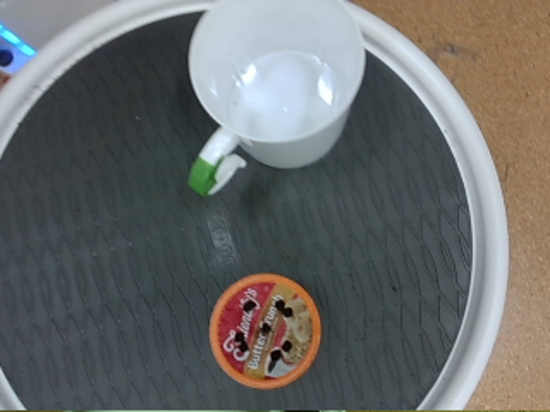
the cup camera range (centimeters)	29.1
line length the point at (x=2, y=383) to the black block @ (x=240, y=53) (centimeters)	Not in frame.
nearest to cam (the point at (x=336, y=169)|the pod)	pod
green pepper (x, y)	No green pepper in this image.
